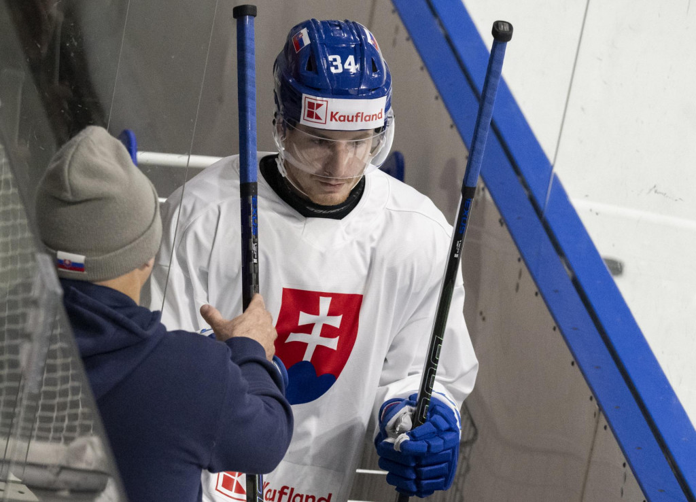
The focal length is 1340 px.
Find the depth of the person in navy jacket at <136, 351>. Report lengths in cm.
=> Its depth is about 234.4 cm.
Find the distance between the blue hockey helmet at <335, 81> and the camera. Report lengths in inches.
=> 118.3 in, roughly.
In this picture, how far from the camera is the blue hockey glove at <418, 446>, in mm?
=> Depth: 3135 mm.
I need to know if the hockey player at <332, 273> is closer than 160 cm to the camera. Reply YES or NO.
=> NO
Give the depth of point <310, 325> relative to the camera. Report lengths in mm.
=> 3187 mm or so.
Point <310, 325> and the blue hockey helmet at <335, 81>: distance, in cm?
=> Straight line: 59.0 cm.
